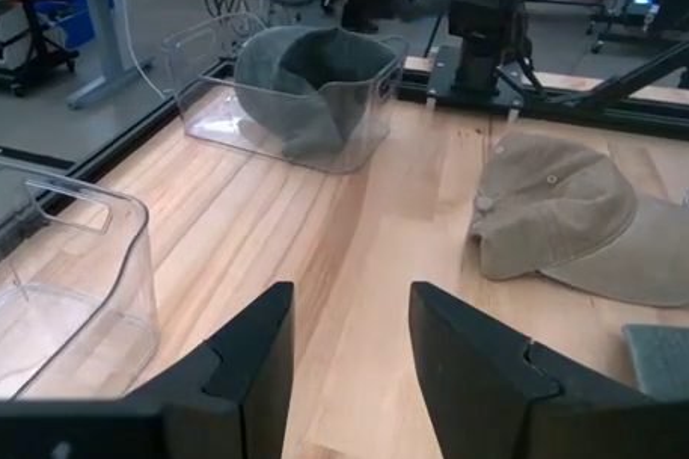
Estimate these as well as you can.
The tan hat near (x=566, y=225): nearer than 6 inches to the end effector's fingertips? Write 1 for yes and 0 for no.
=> 0
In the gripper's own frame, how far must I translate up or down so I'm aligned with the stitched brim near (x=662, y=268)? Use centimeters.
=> It's 10.7 centimeters down.
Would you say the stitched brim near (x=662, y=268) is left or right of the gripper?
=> Right, as far as I can tell.
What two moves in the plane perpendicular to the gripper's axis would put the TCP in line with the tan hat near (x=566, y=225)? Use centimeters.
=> Shift 18.9 centimeters right and 7.7 centimeters down.
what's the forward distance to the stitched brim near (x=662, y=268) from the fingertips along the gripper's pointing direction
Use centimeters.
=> Still 24.8 centimeters.
